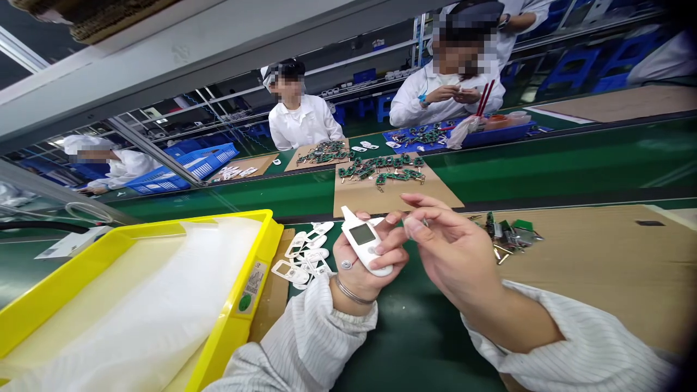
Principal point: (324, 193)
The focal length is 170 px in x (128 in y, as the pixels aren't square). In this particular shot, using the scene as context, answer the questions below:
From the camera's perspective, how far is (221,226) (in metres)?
0.47

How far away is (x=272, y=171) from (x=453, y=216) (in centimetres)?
81.8

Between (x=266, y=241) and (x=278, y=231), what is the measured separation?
6.9 centimetres

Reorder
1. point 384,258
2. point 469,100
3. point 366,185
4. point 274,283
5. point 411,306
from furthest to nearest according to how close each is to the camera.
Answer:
point 469,100 > point 366,185 > point 274,283 > point 411,306 > point 384,258

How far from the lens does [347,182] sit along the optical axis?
0.58 meters

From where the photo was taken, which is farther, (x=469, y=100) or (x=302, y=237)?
(x=469, y=100)

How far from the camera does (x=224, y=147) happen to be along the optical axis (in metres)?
1.23

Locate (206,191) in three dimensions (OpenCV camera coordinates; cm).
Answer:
(-67.9, -1.4, 97.4)

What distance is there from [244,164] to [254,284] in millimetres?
943

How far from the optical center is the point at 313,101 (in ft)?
3.37

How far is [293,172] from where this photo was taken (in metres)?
0.80

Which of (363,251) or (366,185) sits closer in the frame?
(363,251)

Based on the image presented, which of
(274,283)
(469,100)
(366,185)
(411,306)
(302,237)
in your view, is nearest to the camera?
(411,306)

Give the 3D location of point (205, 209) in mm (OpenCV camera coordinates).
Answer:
(-785, 138, 1111)

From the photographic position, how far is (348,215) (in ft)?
0.70

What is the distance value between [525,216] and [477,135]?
0.41 metres

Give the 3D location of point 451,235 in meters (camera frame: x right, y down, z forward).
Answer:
(0.128, 0.057, 0.173)

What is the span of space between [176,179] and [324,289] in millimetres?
1087

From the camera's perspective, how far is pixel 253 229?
41.7 cm

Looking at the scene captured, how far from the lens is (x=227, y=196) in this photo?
40.74 inches

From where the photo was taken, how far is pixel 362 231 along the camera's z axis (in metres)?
0.21

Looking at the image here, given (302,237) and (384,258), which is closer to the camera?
(384,258)

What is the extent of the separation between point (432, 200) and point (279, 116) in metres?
1.16
